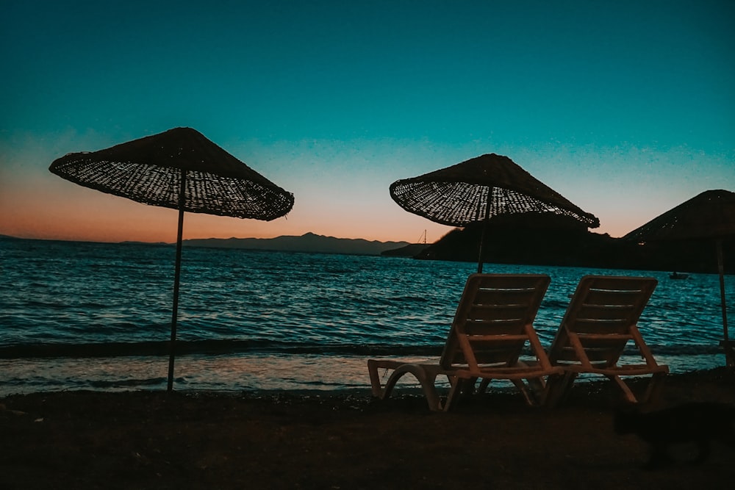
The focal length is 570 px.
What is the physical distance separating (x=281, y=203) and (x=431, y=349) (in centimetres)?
714

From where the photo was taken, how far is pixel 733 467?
2947 mm

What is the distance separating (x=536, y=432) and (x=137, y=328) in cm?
1108

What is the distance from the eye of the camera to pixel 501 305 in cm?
433

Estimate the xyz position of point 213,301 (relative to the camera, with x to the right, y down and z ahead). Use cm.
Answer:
(-554, 204, 2034)

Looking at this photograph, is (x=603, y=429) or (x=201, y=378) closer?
(x=603, y=429)

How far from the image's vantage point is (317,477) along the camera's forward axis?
9.11 feet

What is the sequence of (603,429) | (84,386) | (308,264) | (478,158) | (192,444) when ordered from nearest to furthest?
(192,444)
(603,429)
(478,158)
(84,386)
(308,264)

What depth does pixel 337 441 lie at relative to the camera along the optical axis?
3484 mm

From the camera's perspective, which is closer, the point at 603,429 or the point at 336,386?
the point at 603,429

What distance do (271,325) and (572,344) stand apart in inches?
436

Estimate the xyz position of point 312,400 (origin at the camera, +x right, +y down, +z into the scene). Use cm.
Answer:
(-58, 162, 586)

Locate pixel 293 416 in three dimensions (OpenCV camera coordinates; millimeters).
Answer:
(-586, 1358, 4484)

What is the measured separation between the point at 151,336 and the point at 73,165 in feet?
25.1

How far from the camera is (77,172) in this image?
4930 millimetres

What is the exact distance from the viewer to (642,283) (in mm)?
4715

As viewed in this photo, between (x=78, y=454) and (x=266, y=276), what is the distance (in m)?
37.3

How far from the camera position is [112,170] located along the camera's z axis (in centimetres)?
506

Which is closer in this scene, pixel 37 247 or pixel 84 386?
pixel 84 386

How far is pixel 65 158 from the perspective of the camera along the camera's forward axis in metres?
4.67

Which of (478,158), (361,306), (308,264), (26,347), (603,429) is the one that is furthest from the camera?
(308,264)

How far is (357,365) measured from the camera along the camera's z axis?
9109mm

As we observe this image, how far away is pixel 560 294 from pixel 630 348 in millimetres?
27722
